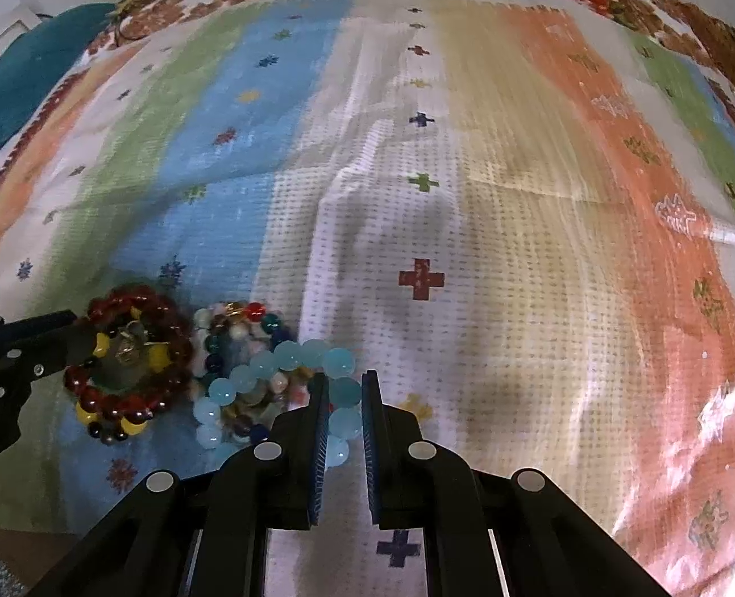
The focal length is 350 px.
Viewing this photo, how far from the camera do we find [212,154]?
8.43 inches

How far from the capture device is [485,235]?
16.2 cm

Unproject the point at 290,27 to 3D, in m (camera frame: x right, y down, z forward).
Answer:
(-0.081, -0.304, 0.298)

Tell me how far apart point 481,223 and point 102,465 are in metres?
0.238

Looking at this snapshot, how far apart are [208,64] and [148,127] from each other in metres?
0.104

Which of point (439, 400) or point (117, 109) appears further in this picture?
point (117, 109)

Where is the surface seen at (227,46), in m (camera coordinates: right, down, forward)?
(-0.153, -0.286, 0.296)

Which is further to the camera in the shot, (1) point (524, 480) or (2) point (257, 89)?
(2) point (257, 89)

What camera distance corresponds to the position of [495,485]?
0.233 feet

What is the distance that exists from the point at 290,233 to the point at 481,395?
4.75 inches

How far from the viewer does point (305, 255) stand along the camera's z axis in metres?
0.168

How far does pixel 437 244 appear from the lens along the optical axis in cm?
16.2

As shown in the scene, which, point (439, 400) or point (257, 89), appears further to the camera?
point (257, 89)

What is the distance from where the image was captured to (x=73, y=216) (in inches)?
8.39

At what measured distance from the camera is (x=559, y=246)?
0.157 metres

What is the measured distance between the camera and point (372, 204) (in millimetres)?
175

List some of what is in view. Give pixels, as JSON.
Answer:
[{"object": "pale blue bead bracelet", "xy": [295, 363]}]

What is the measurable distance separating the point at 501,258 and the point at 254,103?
0.219 m
